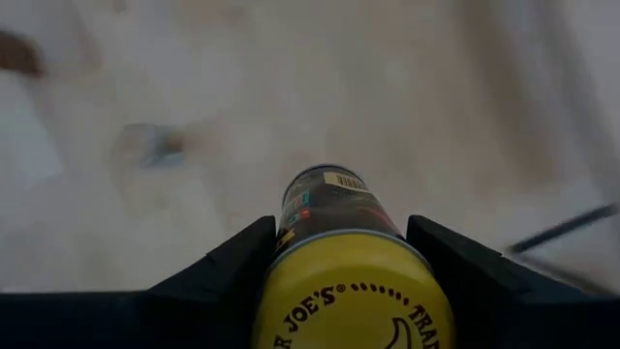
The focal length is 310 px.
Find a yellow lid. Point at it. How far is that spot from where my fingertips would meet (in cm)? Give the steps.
Where the fingertips would meet: at (343, 229), depth ~ 10.9 cm
Yellow lid: at (354, 296), depth ~ 6.6 cm
Ahead = object depth - fingertip depth = 6.6 - 10.9 = -4.3 cm
Right of the fingertips ~ -0.2 cm
Down from the fingertips ~ 0.7 cm
Straight-line distance = sqrt(ahead**2 + right**2 + down**2) = sqrt((-4.3)**2 + (-0.2)**2 + 0.7**2) = 4.4 cm
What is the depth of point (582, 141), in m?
0.337
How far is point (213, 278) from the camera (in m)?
0.064
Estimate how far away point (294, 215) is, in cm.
10.0
